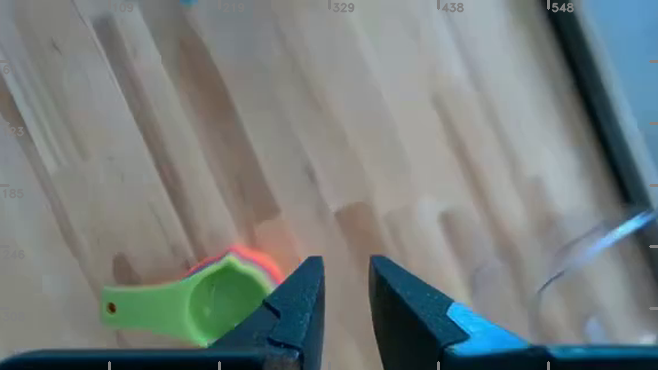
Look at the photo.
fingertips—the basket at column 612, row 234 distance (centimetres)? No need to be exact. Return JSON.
{"value_cm": 40}
